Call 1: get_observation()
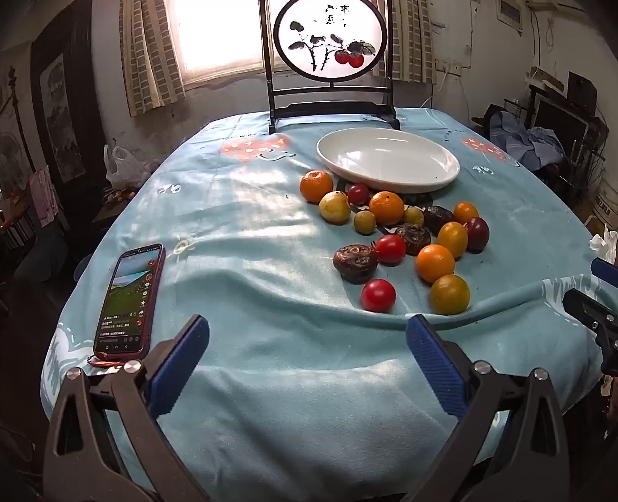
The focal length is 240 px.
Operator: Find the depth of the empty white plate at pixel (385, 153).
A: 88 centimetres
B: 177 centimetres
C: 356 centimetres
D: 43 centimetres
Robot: D
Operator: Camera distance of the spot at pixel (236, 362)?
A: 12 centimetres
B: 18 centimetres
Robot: B
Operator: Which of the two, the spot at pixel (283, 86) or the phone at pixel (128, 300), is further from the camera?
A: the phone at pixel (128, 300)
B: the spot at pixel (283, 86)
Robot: B
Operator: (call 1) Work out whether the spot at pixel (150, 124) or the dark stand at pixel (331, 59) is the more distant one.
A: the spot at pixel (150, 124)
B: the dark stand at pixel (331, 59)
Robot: A
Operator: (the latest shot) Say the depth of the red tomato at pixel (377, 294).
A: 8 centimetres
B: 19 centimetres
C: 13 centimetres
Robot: B
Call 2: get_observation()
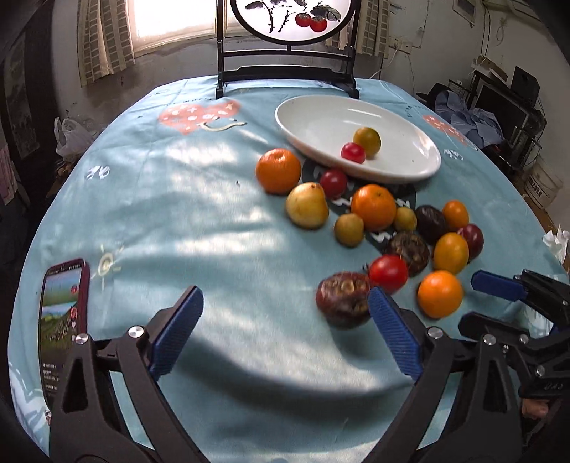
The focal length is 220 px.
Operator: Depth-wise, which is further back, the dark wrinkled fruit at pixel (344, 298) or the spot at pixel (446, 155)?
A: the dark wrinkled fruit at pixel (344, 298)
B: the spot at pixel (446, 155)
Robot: B
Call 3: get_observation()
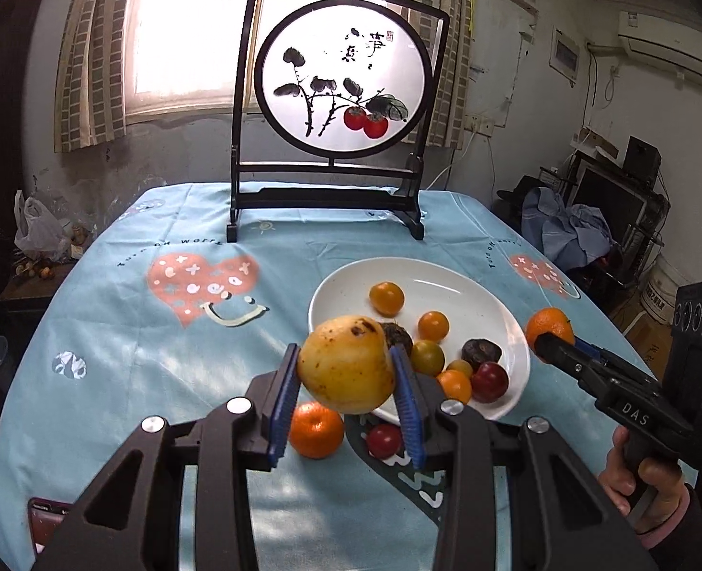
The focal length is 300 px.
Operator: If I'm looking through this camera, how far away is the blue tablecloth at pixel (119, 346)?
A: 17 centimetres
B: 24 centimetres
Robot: B
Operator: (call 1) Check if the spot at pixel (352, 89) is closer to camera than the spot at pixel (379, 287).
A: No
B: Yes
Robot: A
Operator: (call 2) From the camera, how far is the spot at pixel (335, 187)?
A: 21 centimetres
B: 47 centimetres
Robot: A
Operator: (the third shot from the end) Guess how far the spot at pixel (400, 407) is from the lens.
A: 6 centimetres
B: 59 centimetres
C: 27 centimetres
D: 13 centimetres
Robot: D
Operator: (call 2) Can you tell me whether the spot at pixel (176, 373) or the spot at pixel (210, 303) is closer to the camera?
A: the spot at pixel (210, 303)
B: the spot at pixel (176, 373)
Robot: B
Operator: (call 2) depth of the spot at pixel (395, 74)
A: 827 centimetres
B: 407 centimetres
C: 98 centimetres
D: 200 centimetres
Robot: C
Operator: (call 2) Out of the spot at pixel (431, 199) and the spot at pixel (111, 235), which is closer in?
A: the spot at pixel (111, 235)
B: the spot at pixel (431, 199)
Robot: A
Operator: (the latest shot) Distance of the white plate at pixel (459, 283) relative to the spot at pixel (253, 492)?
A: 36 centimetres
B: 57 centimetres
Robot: A
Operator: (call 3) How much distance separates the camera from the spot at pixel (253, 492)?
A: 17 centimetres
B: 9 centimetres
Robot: A
